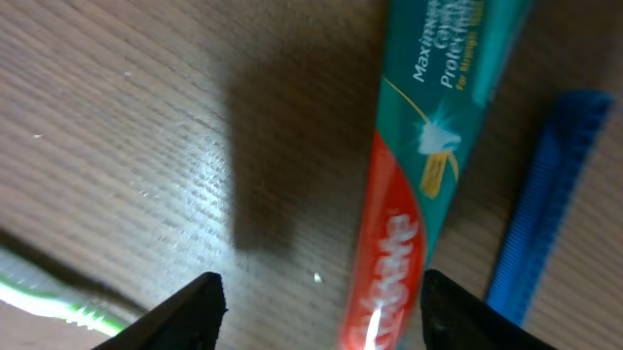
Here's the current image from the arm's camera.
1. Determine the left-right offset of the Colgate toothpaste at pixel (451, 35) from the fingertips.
Right 1.2 inches.
